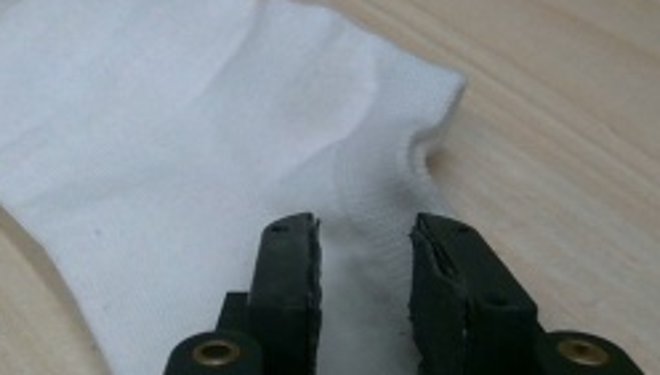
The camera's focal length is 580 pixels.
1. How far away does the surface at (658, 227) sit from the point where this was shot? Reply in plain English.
In camera coordinates, the surface at (658, 227) has a depth of 12.6 centimeters.
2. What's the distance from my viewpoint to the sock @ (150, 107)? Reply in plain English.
From the lens, the sock @ (150, 107) is about 13.6 centimeters away.
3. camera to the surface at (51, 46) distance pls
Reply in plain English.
The camera depth at the surface at (51, 46) is 14.7 centimeters.
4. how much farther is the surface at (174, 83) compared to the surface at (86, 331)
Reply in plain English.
Seen from the camera, the surface at (174, 83) lies further off than the surface at (86, 331) by about 3.0 centimeters.
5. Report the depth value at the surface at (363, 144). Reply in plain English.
From the viewpoint of this photo, the surface at (363, 144) is 11.7 centimeters away.
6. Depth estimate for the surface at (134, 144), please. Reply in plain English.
The camera sees the surface at (134, 144) at a depth of 12.9 centimeters.
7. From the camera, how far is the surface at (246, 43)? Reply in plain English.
In this image, the depth of the surface at (246, 43) is roughly 14.6 centimeters.
